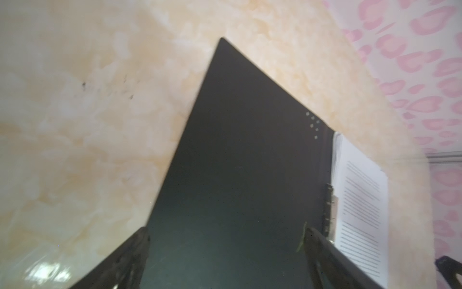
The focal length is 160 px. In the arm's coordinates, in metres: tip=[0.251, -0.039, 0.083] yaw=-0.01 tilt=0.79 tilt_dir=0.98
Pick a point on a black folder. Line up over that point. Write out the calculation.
Black folder: pixel (242, 190)
Spot straight below the gripper: (185, 211)
Gap right in the image ~ 0.069 m
Gap up in the image ~ 0.016 m
Image right, in the arm's axes = (cos(yaw), sin(yaw)) = (cos(-0.01), sin(-0.01)) = (1.000, -0.010)
Image up, in the arm's axes = (-sin(yaw), cos(yaw)) = (0.010, 1.000)
Move = gap right * image right + gap up * image up = 0.069 * (1.000, -0.010) + 0.016 * (0.010, 1.000) = (0.069, 0.015) m
New position = tip + move = (0.251, -0.039) + (0.069, 0.015) = (0.320, -0.024) m
Length of the move = sqrt(0.069**2 + 0.015**2) = 0.071 m
Already lined up (within 0.02 m)? 0.071 >= 0.02, so no
